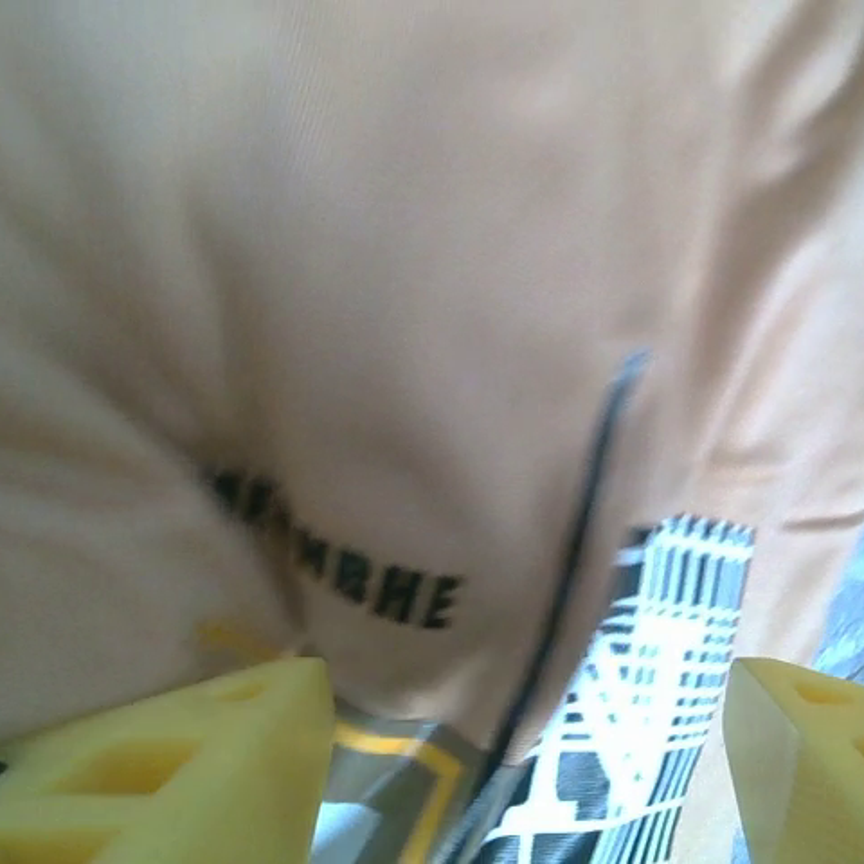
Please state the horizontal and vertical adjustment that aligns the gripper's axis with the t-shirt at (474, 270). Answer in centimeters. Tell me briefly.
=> Shift 0.9 centimeters left and 4.6 centimeters up.
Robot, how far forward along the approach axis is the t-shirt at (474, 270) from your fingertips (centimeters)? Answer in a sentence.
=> The axial distance from the jaws to the t-shirt at (474, 270) is 4.7 centimeters.
